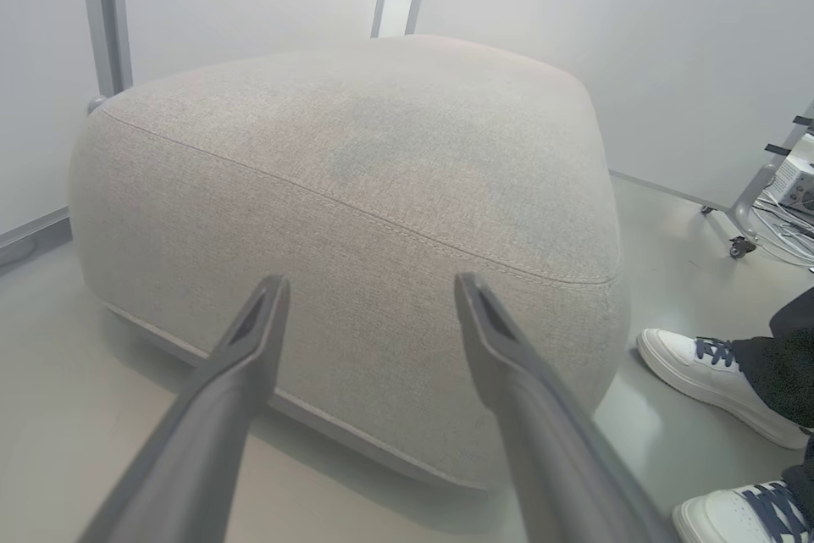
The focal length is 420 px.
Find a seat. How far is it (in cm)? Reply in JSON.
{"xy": [362, 146], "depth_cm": 35.8}
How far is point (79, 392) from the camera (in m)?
0.502
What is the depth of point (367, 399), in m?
0.362
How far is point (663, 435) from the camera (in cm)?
60.5
